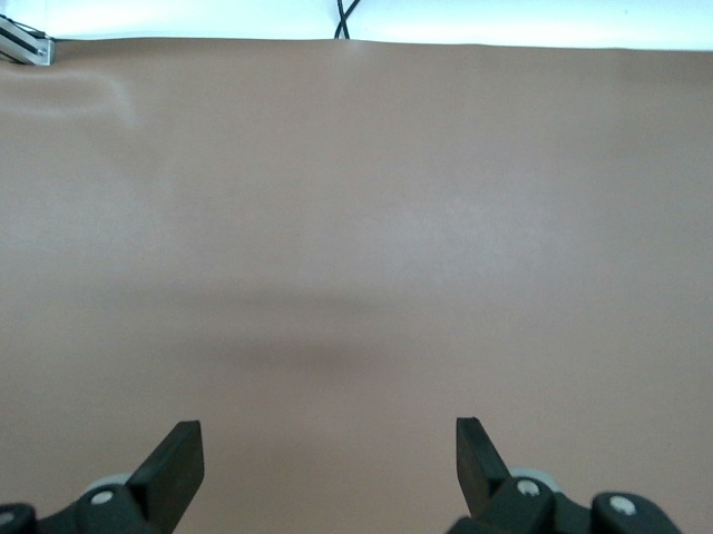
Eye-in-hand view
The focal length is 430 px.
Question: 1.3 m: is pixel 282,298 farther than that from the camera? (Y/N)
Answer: N

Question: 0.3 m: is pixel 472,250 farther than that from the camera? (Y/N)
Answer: Y

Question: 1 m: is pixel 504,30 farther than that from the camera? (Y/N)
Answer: N

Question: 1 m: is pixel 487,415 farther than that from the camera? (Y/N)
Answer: N

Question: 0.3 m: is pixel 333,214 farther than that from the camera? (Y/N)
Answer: Y

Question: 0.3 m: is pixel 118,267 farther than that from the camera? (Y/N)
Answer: Y

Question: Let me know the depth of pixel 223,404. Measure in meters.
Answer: The camera is 0.649 m from pixel 223,404.

